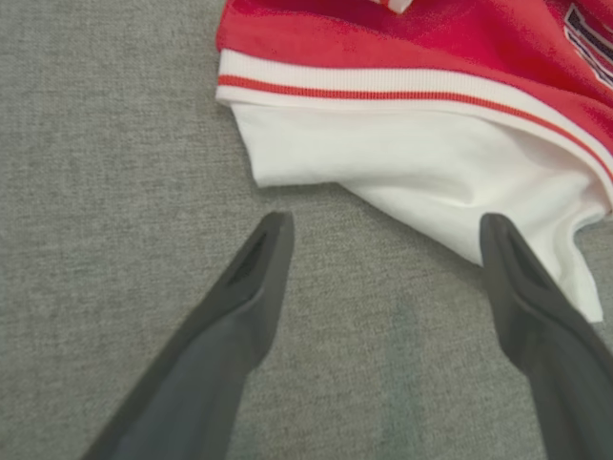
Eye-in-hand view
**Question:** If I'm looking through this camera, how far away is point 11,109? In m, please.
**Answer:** Around 0.142 meters.

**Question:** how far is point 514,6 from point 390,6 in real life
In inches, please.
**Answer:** Roughly 2.2 inches in a straight line.

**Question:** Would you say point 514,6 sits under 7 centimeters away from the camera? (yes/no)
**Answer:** No.

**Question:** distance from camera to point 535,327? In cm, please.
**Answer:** Point 535,327 sits about 7.3 centimeters away.

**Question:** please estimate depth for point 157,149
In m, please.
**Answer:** 0.146 meters from the camera.

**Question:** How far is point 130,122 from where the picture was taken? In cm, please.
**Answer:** I'd estimate 14.7 centimeters.

